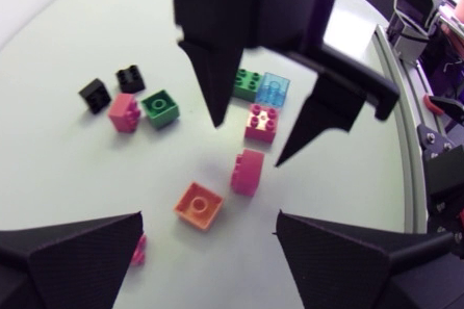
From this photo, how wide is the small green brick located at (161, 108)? roughly 32 mm
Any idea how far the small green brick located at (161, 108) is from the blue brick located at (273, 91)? Around 123 mm.
